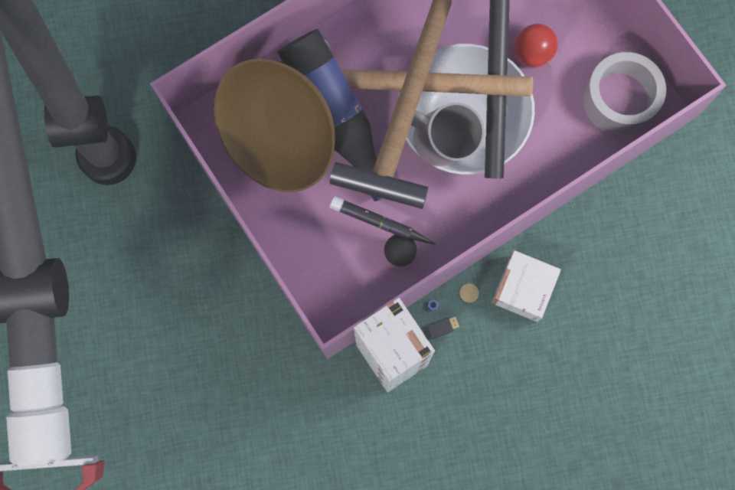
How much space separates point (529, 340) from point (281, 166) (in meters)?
0.395

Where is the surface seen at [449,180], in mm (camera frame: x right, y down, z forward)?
(109, -87, 1429)

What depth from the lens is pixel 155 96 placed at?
1460 millimetres

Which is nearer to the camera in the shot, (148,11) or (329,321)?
(329,321)

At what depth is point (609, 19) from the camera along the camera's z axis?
1.474 meters

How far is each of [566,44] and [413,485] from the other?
0.630m

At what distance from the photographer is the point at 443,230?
4.641 feet

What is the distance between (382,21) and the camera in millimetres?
1476

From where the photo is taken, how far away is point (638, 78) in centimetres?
144.9

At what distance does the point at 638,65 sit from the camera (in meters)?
1.417

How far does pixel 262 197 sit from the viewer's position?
142.6cm

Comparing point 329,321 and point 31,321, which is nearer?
point 31,321

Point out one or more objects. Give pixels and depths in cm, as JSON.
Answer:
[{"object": "bottle", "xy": [336, 96], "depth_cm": 134.3}, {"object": "bowl", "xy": [275, 125], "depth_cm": 138.8}]

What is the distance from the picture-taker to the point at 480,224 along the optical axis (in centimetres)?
141.6

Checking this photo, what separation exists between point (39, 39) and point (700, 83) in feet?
2.679

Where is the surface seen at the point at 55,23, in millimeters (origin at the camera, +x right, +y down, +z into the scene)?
(-434, -308, 1483)

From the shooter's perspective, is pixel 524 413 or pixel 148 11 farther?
pixel 148 11

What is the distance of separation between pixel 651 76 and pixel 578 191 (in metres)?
0.185
